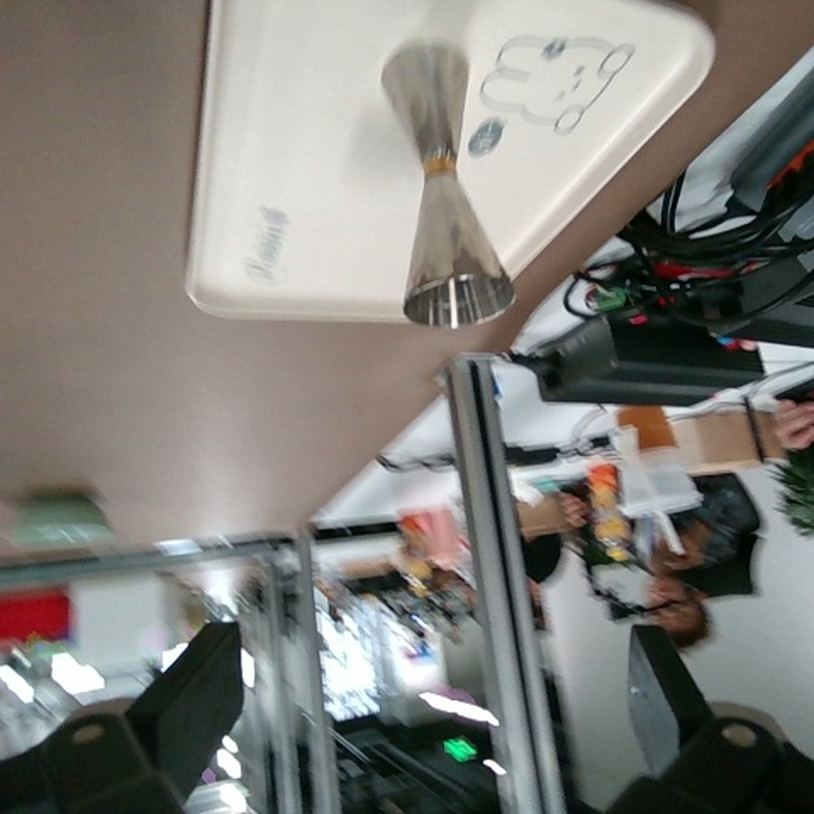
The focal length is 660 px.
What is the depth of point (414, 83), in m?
0.299
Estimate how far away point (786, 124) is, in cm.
38.4
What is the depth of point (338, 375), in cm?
67.2
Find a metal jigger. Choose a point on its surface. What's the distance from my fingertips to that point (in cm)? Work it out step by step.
Where the fingertips would meet: pixel (435, 662), depth ≈ 16.4 cm
Metal jigger: pixel (458, 280), depth ≈ 26.4 cm
Forward = object depth - fingertip depth = 26.4 - 16.4 = 10.0 cm
Right of the fingertips ≈ 0.3 cm
Down from the fingertips ≈ -11.6 cm
Total distance = sqrt(forward^2 + right^2 + down^2) = sqrt(10.0^2 + 0.3^2 + (-11.6)^2) = 15.3 cm
